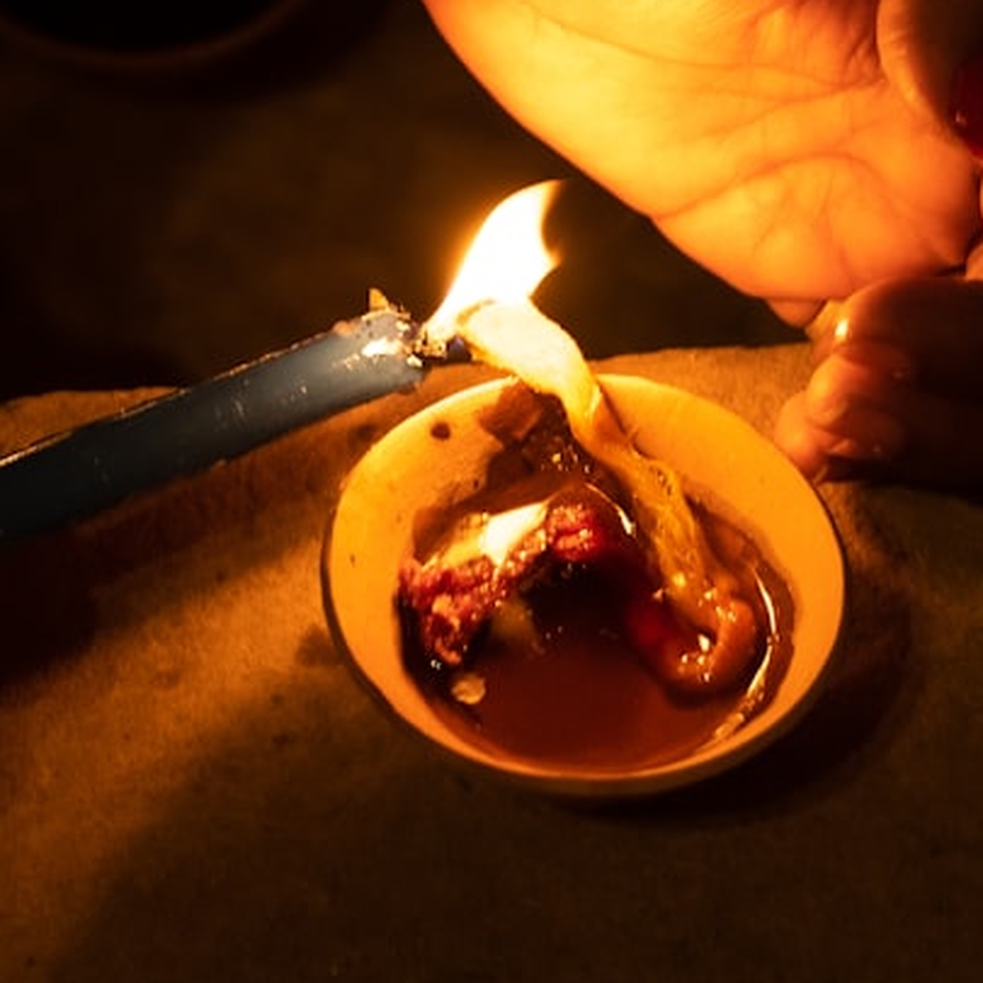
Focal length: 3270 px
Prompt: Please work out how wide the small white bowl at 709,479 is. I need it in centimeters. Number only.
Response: 6.0

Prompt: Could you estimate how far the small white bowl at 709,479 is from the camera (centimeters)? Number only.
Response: 38.7

